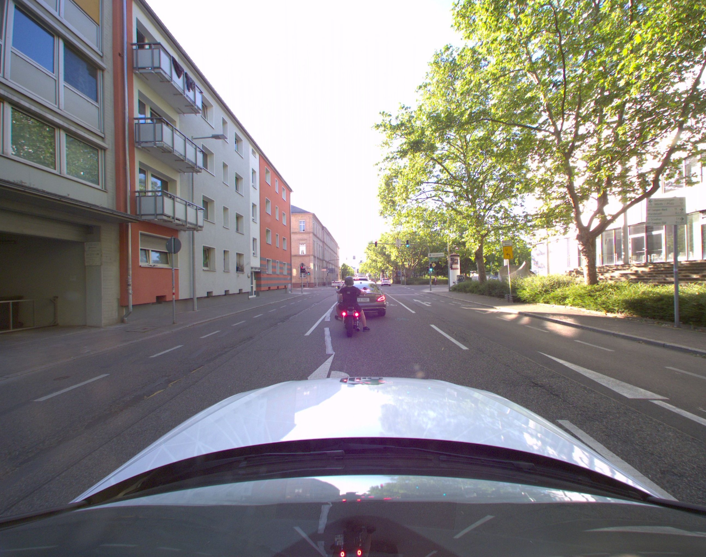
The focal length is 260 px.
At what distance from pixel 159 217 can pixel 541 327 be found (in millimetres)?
13702

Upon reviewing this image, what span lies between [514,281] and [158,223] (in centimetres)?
1817

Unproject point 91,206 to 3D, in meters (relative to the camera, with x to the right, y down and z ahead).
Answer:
(-7.74, -2.04, 7.68)

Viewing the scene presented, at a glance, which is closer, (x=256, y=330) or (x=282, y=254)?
(x=256, y=330)

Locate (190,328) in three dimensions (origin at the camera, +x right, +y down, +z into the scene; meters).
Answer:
(-5.76, 1.76, 9.10)

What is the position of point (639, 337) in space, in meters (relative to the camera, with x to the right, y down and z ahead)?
(6.90, 1.47, 6.47)

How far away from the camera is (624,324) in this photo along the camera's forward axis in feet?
25.5

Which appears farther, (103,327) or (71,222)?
(103,327)

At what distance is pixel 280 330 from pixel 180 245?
525cm

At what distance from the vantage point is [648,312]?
813cm

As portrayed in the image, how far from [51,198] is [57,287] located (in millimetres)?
4216

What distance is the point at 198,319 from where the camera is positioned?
10721 millimetres

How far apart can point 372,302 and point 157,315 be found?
30.1ft

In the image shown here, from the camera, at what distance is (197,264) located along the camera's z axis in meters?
13.7

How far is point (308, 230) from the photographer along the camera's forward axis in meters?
48.7

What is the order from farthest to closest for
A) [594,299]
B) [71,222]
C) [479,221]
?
[479,221], [594,299], [71,222]

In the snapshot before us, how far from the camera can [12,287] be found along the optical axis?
29.8 feet

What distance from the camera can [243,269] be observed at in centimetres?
1897

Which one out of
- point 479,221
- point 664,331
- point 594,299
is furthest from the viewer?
point 479,221

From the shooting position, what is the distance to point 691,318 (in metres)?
7.09

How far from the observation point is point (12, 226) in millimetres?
7031

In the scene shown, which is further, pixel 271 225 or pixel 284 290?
pixel 284 290

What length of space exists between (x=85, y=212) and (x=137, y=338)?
3.91 meters
